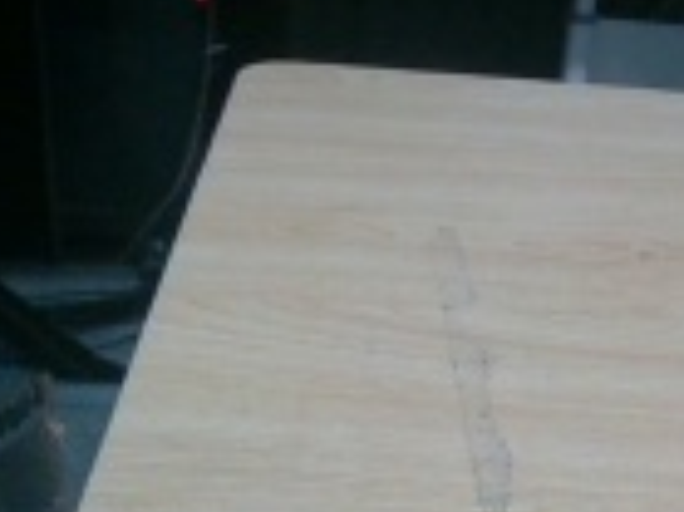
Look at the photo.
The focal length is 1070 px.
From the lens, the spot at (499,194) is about 40.4 cm away.
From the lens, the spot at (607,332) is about 31.3 cm away.
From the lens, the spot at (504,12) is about 151.9 cm away.
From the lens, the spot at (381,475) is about 25.1 cm away.
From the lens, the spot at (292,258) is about 35.1 cm away.
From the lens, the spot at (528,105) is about 50.2 cm away.
